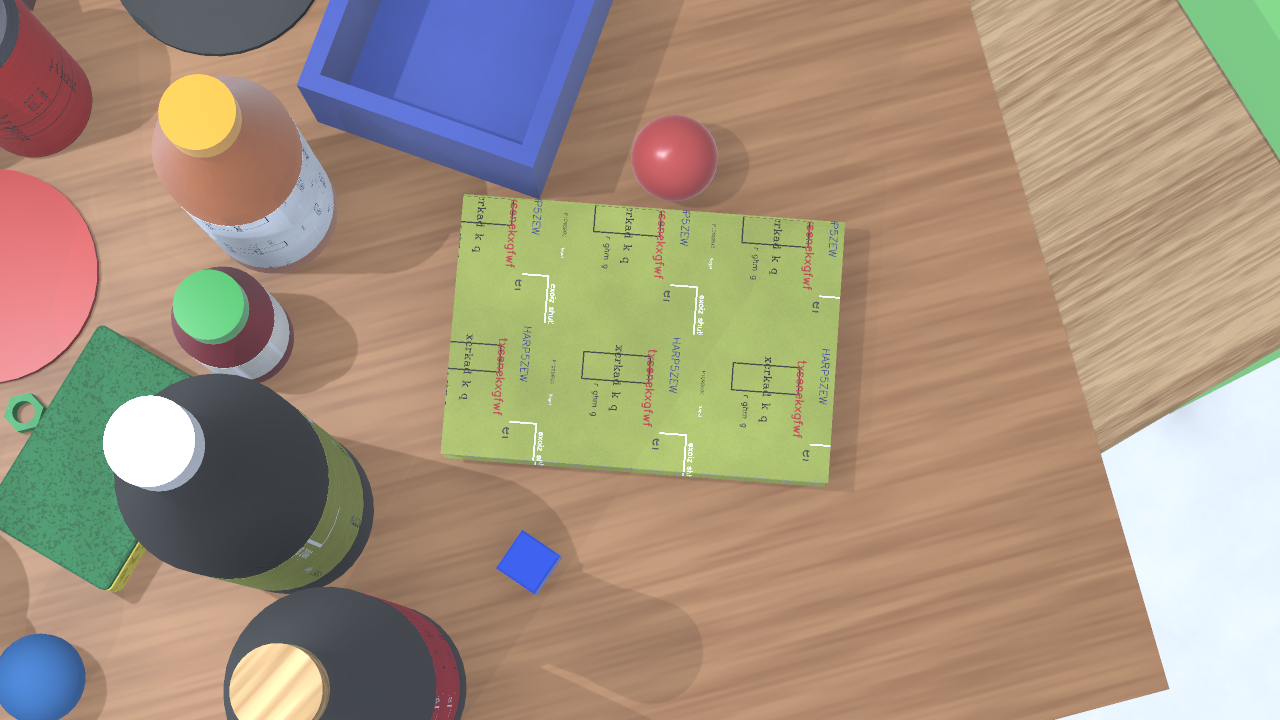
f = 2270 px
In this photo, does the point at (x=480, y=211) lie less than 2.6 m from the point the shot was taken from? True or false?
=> True
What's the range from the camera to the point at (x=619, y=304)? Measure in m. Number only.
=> 1.032
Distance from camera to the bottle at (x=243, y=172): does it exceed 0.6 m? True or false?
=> True
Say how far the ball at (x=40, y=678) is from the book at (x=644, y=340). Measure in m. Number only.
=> 0.304
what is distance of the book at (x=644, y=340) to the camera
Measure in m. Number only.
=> 1.030
